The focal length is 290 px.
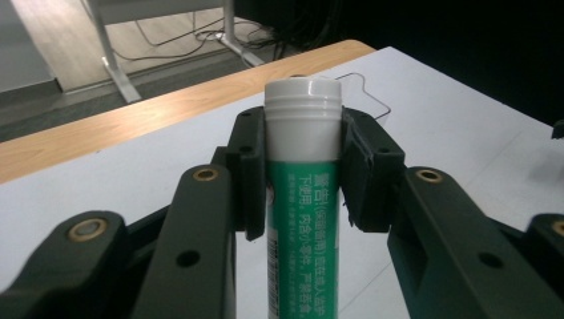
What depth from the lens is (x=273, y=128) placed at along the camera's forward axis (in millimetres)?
100

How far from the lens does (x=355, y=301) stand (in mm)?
248

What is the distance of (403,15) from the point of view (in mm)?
1093

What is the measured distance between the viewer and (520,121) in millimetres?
485

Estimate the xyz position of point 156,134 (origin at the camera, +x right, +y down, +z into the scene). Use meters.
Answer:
(-0.161, -0.032, 0.368)

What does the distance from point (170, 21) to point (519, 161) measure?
7.453 feet

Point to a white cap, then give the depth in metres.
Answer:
(303, 100), 0.097 metres

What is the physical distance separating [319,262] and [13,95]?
5.746 ft

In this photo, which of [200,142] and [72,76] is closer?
[200,142]

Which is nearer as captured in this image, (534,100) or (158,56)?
(534,100)

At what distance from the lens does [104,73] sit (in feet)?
5.026

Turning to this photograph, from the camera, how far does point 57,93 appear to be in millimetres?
1399

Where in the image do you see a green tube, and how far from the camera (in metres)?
[302,219], 0.097 metres

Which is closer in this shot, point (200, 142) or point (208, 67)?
point (200, 142)

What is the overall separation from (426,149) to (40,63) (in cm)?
168.4

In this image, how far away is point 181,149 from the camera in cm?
35.5

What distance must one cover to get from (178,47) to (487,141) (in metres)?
1.837

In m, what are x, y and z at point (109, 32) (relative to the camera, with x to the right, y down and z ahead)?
(-1.125, -0.831, 1.868)

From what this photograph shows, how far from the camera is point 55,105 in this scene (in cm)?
133.7
